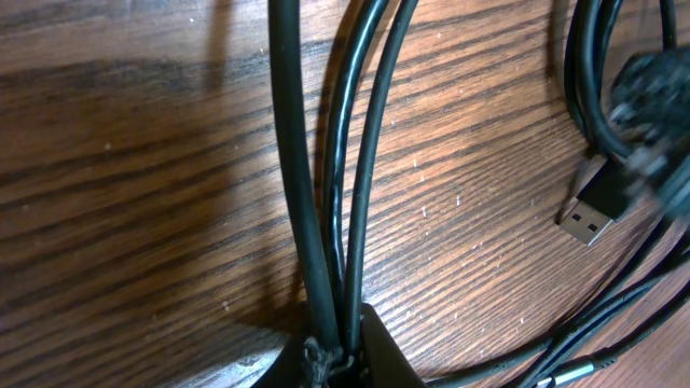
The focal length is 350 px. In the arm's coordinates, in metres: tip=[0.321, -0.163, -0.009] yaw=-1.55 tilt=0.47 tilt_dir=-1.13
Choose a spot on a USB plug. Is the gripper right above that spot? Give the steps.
USB plug: at (592, 211)
Spot straight below the gripper: (337, 311)
Error right in the image ≈ 0.099 m
Error up in the image ≈ 0.018 m
Image right, in the arm's axes = (cos(yaw), sin(yaw)) = (cos(-1.55), sin(-1.55)) = (0.021, -1.000)
Image up, in the arm's axes = (-sin(yaw), cos(yaw)) = (1.000, 0.021)
Move = error right × image right + error up × image up = 0.099 × (0.021, -1.000) + 0.018 × (1.000, 0.021) = (0.020, -0.099) m
New position = tip + move = (0.321, -0.163) + (0.020, -0.099) = (0.341, -0.262) m
Length of the move = √(0.020² + (-0.099)²) = 0.101 m
Lined up (within 0.02 m)? 0.101 ≥ 0.02, so no
